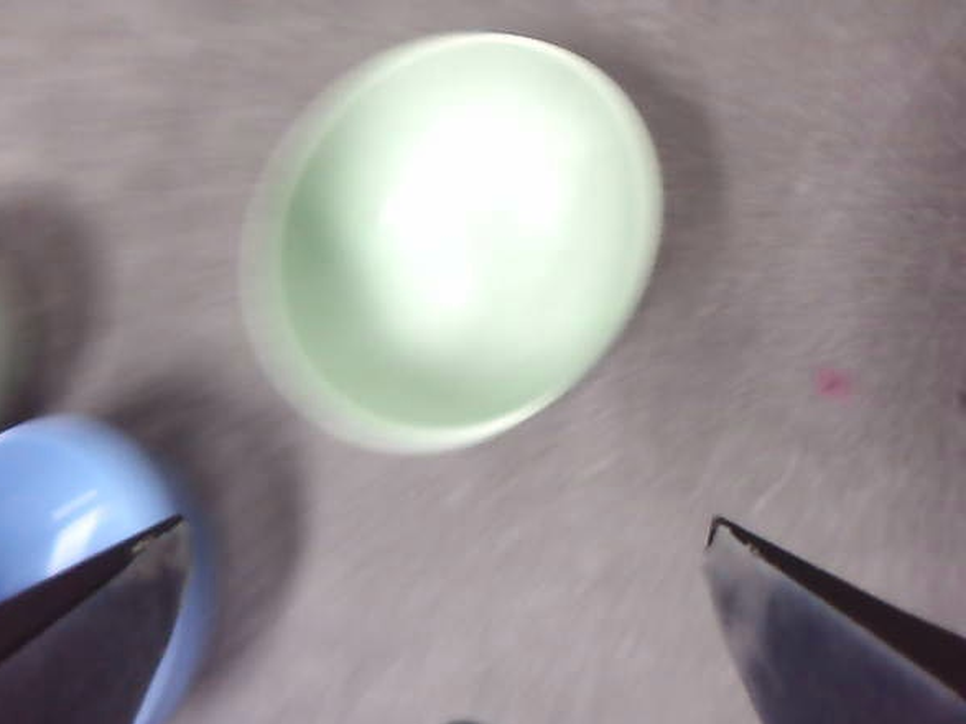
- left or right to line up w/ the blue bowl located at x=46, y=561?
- Compared with the jaws, the blue bowl located at x=46, y=561 is off to the left.
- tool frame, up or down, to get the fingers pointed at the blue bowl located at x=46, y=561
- In the gripper frame, pointing straight at the blue bowl located at x=46, y=561 requires the gripper to move down.
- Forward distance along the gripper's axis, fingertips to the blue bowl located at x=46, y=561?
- The gripper's remaining advance to be level with the blue bowl located at x=46, y=561 is 16.3 cm.
